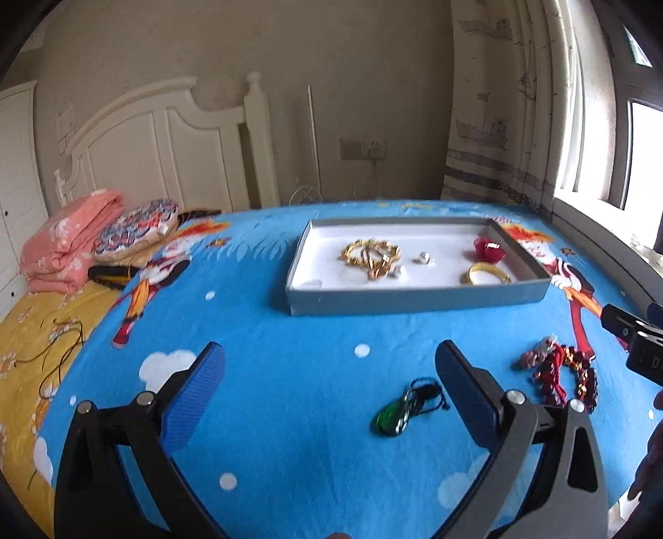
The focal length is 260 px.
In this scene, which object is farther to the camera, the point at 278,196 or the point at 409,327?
the point at 278,196

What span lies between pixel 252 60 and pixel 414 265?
0.976 m

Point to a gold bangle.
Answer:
(487, 274)

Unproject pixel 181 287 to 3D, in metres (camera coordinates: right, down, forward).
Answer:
(-0.201, 0.020, 0.303)

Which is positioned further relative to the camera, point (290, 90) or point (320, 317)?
point (290, 90)

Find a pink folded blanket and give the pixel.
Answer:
(66, 243)

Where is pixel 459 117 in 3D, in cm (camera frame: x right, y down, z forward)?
(39.1, -47.0, 59.6)

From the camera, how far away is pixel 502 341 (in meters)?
0.191

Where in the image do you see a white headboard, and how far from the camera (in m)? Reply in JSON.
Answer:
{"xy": [166, 141], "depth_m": 0.814}

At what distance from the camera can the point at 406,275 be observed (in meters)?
0.285

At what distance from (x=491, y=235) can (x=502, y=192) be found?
0.423m

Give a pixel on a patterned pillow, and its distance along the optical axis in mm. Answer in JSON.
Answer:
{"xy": [137, 226], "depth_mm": 619}

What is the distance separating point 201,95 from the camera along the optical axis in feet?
2.454

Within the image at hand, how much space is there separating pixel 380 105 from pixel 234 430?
101.5cm

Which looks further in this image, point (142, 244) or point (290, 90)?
point (290, 90)

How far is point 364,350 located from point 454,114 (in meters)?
0.779

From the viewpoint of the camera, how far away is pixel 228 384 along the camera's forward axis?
0.183m

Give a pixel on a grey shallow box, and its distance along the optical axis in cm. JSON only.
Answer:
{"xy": [414, 297], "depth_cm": 22.3}

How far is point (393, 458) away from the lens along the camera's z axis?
128 mm

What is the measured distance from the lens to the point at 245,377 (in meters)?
0.189

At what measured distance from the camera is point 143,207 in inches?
29.94

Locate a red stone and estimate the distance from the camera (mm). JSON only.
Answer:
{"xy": [489, 250], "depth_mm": 278}

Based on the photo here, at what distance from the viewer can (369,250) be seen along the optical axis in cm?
33.3
